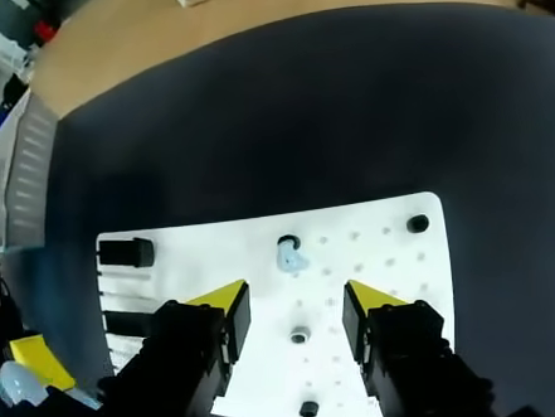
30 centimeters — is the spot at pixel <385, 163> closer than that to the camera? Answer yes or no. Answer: yes
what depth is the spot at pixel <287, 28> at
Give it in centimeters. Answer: 21.2 centimeters.
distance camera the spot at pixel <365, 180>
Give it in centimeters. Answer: The spot at pixel <365, 180> sits about 17.2 centimeters away.
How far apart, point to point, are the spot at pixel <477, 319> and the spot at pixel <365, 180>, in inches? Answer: My estimate is 5.1 inches.
